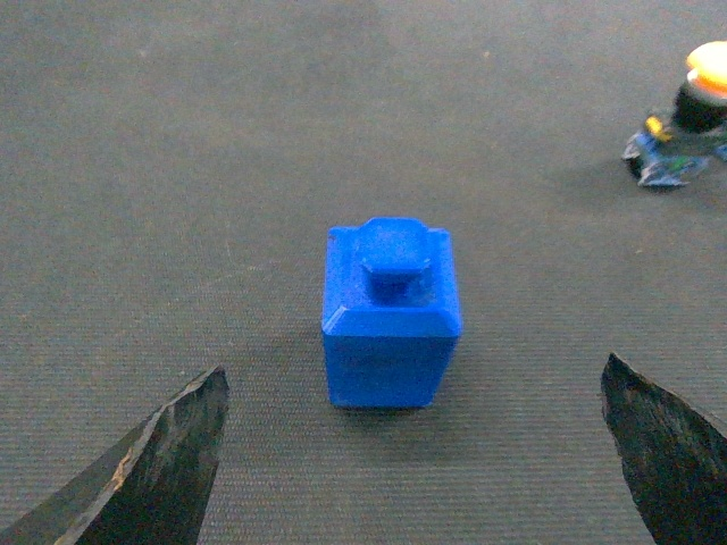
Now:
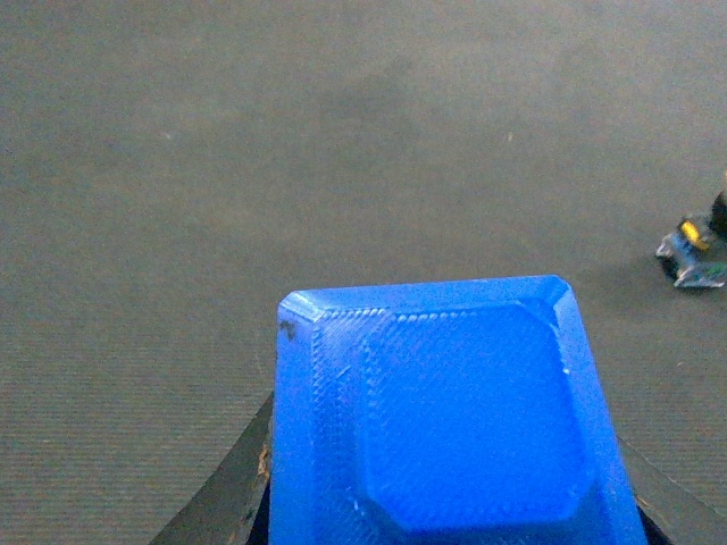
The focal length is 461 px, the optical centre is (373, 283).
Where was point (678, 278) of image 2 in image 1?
[642, 177]
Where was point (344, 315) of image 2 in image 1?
moved
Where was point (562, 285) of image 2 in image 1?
moved
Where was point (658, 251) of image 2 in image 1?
[625, 154]
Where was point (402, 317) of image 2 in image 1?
moved
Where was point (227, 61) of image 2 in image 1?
out of view
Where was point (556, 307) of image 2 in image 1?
moved
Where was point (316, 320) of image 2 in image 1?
moved
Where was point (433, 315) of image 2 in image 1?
moved
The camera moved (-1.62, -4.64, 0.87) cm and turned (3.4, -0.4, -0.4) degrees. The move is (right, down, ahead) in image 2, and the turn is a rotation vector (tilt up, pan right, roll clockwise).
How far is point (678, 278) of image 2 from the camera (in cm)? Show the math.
Same point in image 1: (642, 177)
Lens distortion: small
Without the rotation = (642, 177) rotated by (-3.4, 0.4, 0.4) degrees = (644, 207)
Shift in y = 207 - 278 = -71 px
Pixels from centre = 207 - 283 = -76 px
Depth = (focal length * move down - pixels from centre * move ahead) / shift = (461 * (-4.64) - (-76) * 0.87) / (-71) = (-2139.04 - (-66.12)) / (-71) = -2072.92 / (-71) = 29.2 cm
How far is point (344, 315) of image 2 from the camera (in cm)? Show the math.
Same point in image 1: it moved, so can't triangulate
Depth ~ 6.7 cm
